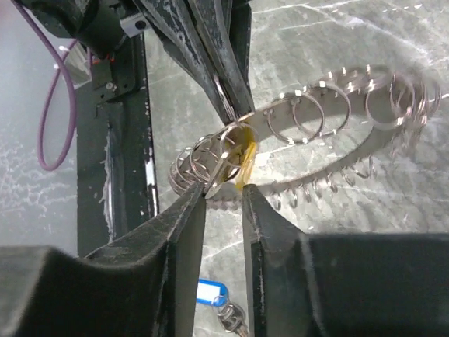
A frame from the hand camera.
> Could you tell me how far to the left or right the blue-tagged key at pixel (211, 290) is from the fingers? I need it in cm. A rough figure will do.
About 2 cm left, I think.
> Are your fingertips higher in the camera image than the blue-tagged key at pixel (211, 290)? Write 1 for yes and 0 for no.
1.
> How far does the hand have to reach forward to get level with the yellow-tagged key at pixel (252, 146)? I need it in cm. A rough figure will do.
About 1 cm along the axis.
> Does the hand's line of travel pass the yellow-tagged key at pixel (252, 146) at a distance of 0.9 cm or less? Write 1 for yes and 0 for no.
0
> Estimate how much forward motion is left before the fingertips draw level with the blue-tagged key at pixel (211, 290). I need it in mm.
About 25 mm, forward only.
